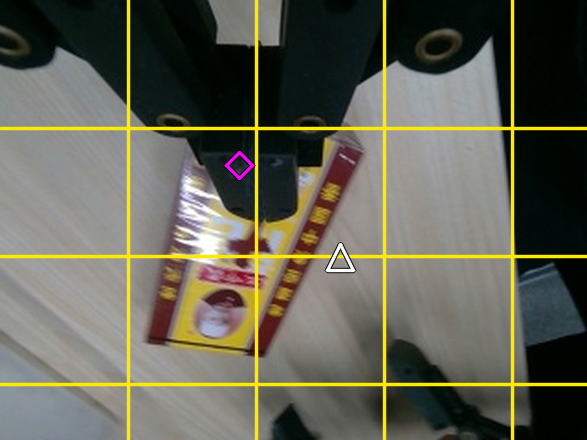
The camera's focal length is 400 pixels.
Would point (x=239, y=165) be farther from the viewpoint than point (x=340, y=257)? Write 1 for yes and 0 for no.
0
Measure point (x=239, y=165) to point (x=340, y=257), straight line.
0.130m
